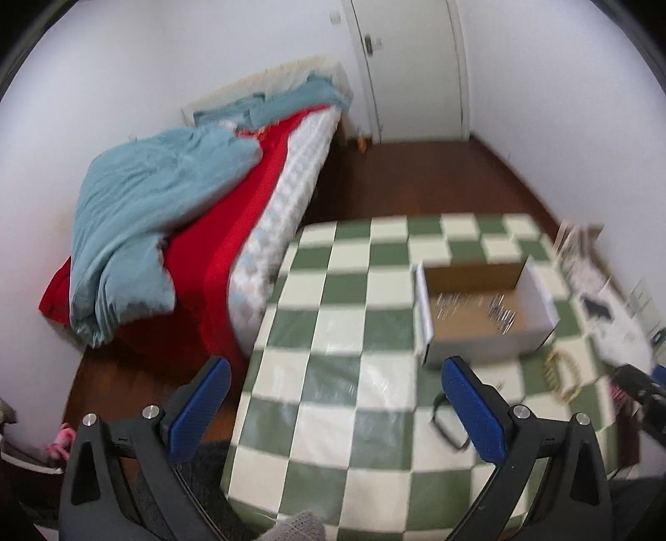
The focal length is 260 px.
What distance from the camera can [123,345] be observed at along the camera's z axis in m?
1.03

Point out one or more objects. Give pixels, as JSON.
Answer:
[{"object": "black band", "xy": [448, 424]}]

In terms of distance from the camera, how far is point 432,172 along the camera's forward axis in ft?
4.97

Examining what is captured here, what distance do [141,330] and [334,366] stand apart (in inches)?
23.91

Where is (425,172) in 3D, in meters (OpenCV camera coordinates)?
(0.608, -0.744, 1.536)

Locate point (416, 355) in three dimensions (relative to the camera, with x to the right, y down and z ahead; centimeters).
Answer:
(10.9, 9.8, 32.3)

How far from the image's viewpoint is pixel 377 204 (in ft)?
4.48

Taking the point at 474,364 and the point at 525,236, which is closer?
the point at 474,364

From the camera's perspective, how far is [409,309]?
0.37 meters

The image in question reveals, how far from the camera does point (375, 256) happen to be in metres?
0.46

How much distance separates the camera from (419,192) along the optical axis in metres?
1.38

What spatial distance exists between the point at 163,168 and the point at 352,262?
80.3cm

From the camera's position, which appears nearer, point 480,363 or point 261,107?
point 480,363

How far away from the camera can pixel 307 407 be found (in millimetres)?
304

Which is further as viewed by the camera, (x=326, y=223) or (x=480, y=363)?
(x=326, y=223)

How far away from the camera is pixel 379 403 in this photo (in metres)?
0.29

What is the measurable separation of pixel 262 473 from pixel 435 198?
4.720 feet

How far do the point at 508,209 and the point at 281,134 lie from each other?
1265 mm
